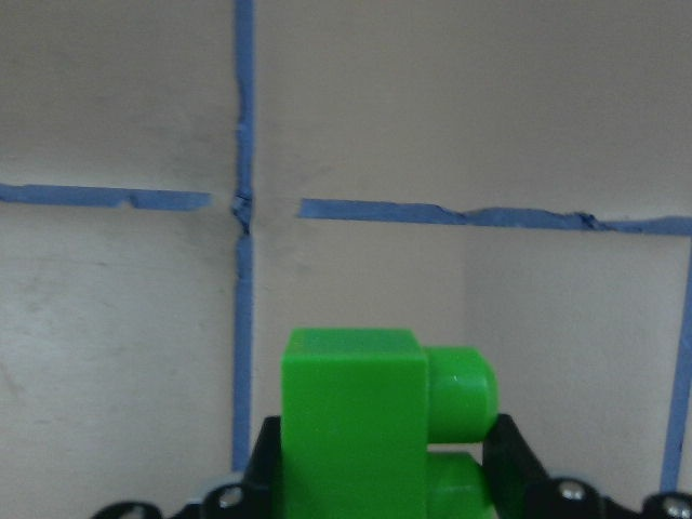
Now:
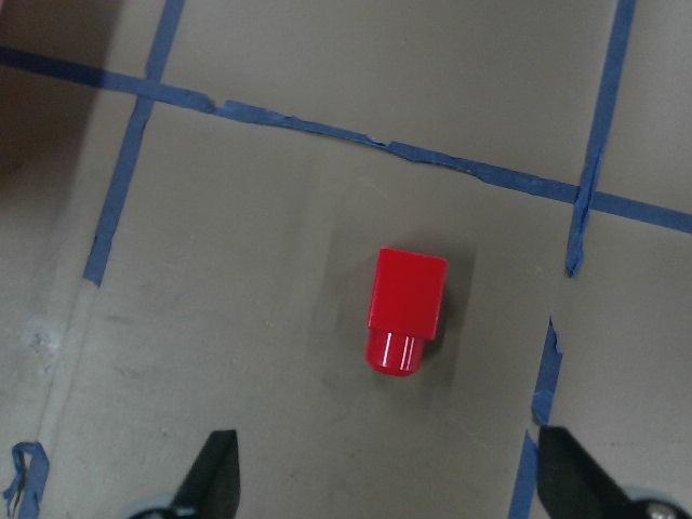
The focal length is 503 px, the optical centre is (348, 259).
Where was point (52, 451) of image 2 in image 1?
out of view
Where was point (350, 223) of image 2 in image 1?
out of view
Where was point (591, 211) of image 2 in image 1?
out of view
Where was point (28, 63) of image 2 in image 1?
out of view
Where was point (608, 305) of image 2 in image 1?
out of view
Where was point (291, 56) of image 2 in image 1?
out of view
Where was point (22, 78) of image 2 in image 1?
out of view
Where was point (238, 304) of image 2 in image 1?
out of view
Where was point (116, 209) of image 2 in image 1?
out of view
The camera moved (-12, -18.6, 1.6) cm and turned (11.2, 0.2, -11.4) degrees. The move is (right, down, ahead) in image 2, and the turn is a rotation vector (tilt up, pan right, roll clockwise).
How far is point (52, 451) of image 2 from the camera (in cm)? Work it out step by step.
Match in image 1: out of view, so can't triangulate
Depth by eye ≈ 25.5 cm
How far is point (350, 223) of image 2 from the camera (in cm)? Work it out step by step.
Match in image 1: out of view, so can't triangulate
Depth by eye ≈ 26.1 cm
